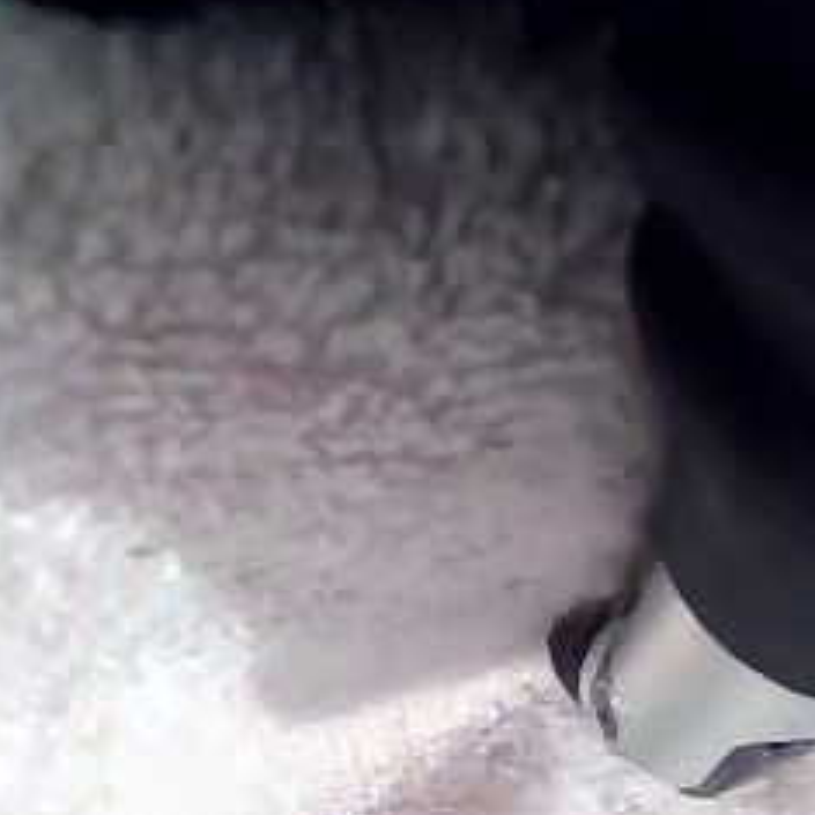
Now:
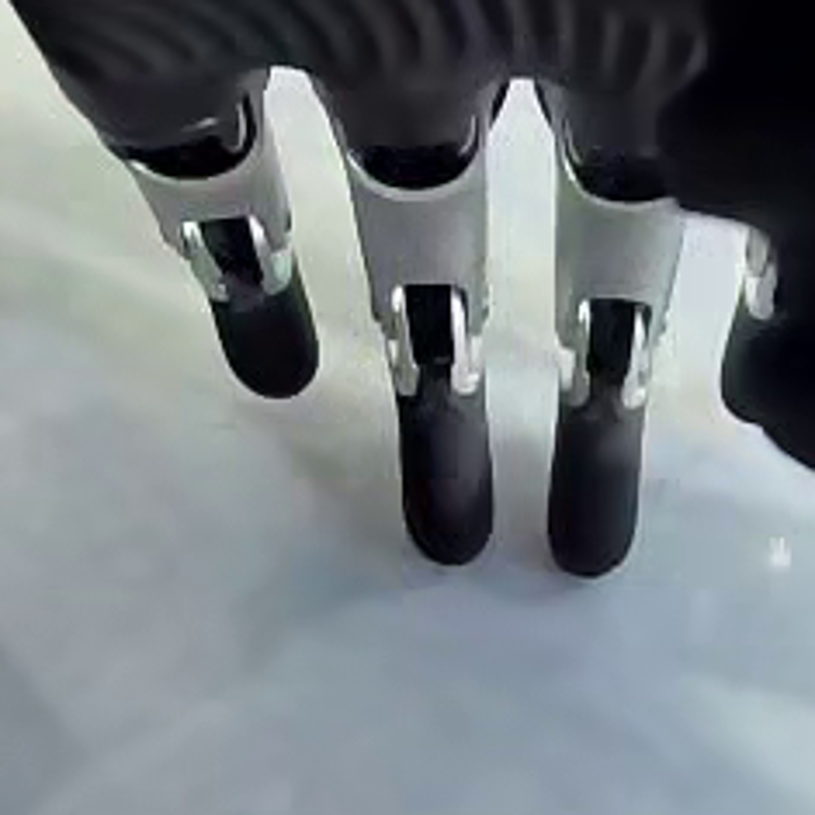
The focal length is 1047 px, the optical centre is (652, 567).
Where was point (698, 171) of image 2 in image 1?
on the gripper
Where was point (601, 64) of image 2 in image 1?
on the gripper
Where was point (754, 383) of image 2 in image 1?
on the gripper
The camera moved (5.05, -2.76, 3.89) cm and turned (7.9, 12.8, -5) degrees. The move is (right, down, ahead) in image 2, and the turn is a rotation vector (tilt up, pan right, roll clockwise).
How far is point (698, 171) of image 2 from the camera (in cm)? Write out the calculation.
Match in image 1: it moves with the camera, so can't triangulate
Estimated depth ≈ 6.3 cm
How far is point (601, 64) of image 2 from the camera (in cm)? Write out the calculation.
Match in image 1: it moves with the camera, so can't triangulate
Estimated depth ≈ 7.0 cm
